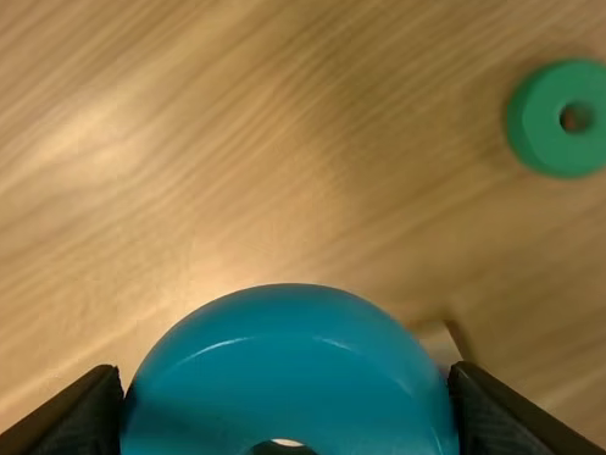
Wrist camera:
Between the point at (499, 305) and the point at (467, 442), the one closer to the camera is the point at (467, 442).
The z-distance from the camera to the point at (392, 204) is 26 cm.
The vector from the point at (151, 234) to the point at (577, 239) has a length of 23 cm.
